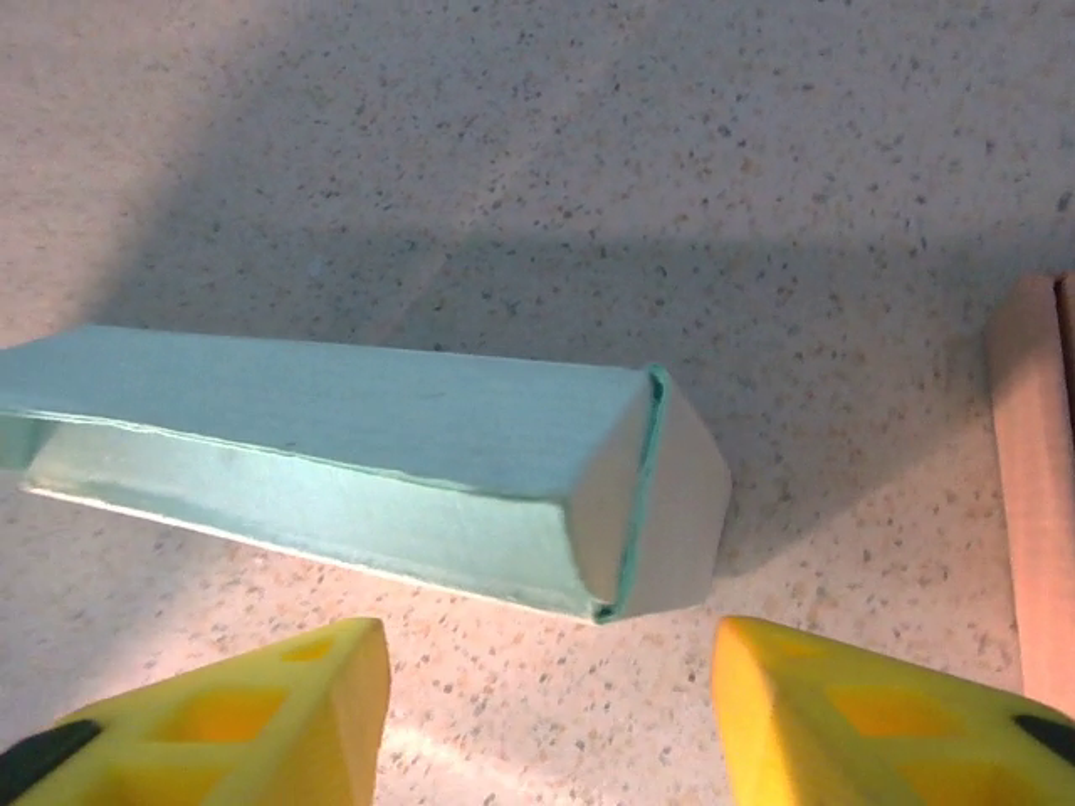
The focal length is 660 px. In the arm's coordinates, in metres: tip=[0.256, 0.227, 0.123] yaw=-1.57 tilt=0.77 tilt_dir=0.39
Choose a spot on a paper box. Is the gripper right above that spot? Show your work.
Paper box: at (1028, 336)
Spot straight below the gripper: (681, 607)
Error right in the image ≈ 0.086 m
Error up in the image ≈ 0.060 m
Image right, in the arm's axes = (cos(yaw), sin(yaw)) = (cos(-1.57), sin(-1.57)) = (0.001, -1.000)
Image up, in the arm's axes = (-sin(yaw), cos(yaw)) = (1.000, 0.001)
Move = error right · image right + error up · image up = 0.086 · (0.001, -1.000) + 0.060 · (1.000, 0.001) = (0.060, -0.086) m
New position = tip + move = (0.256, 0.227) + (0.060, -0.086) = (0.316, 0.141) m
Length of the move = √(0.060² + (-0.086)²) = 0.105 m
Lined up (within 0.02 m)? 0.105 ≥ 0.02, so no
